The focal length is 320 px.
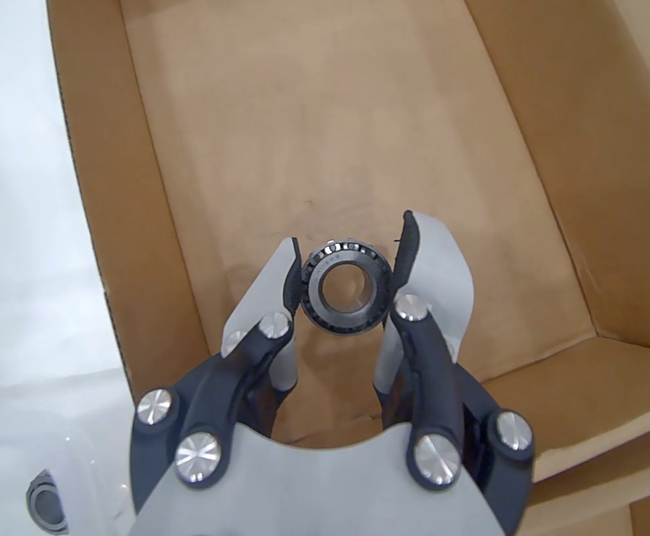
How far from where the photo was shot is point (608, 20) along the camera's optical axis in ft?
0.328

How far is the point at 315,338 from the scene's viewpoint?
0.169m

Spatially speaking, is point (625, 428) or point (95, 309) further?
point (95, 309)

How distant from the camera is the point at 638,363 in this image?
0.419ft

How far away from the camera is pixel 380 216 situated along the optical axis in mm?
166

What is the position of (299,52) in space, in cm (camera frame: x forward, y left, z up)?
(16.9, 1.6, 12.3)

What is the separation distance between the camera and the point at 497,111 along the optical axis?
16.1 cm

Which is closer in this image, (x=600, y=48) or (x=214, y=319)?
(x=600, y=48)

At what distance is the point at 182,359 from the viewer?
0.145 metres

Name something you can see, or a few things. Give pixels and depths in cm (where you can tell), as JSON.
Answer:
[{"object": "brown open cardboard box", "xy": [315, 102], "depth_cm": 16.8}, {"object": "dark steel ring bearing", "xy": [342, 260]}]

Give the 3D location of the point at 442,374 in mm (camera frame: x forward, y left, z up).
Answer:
(73, -27, -24)

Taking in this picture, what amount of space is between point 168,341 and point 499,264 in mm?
163

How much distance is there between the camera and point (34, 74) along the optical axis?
0.614ft

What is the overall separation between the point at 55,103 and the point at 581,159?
0.978ft

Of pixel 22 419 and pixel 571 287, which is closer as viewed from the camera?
pixel 571 287

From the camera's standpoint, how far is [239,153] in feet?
0.563

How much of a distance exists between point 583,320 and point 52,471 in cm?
31.0

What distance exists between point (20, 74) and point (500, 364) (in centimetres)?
34.2
